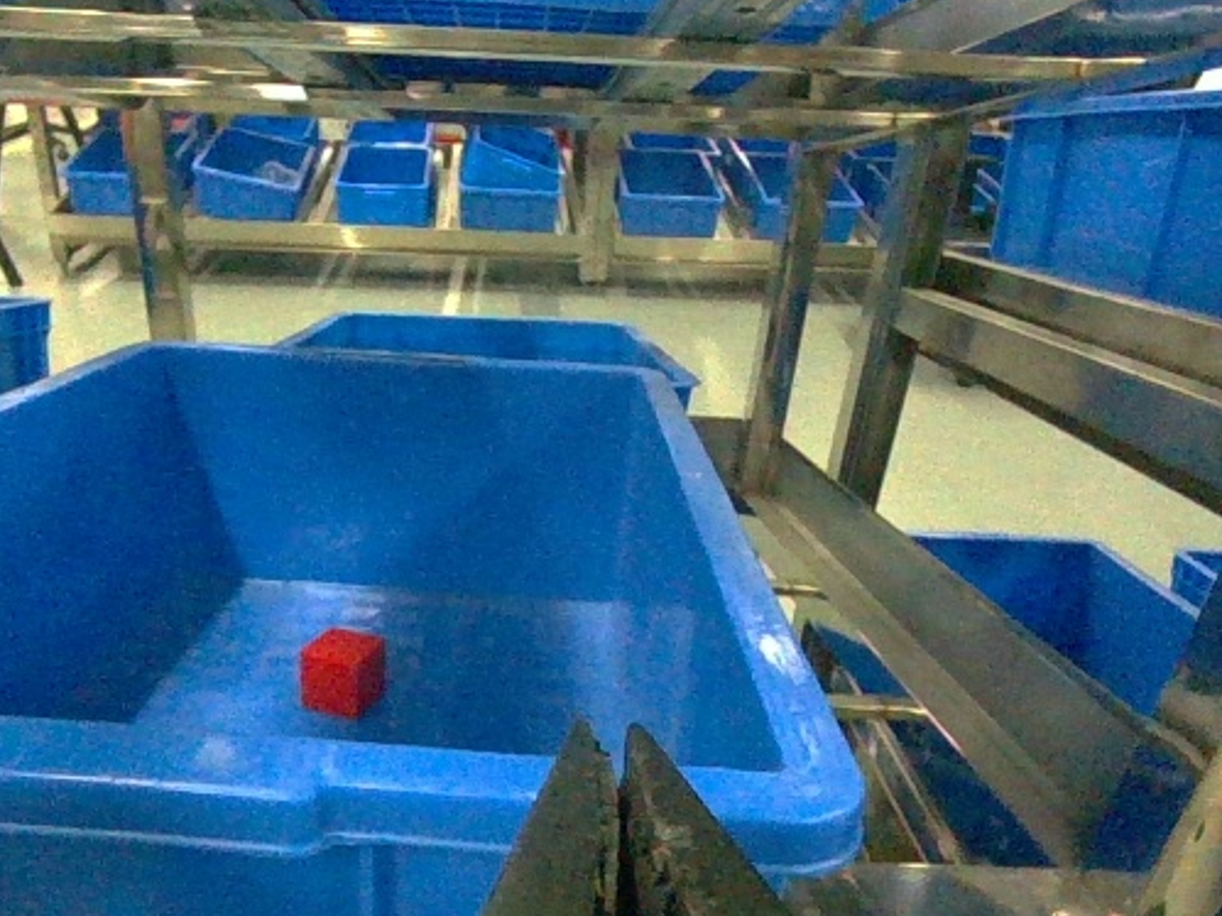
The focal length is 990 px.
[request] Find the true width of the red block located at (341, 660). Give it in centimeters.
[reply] 4.7 cm
